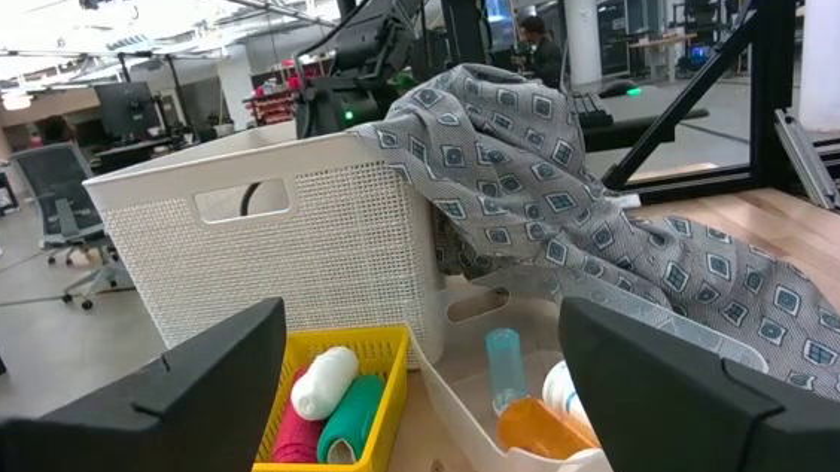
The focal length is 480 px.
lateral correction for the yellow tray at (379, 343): left
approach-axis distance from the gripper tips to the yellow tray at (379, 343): 245 mm
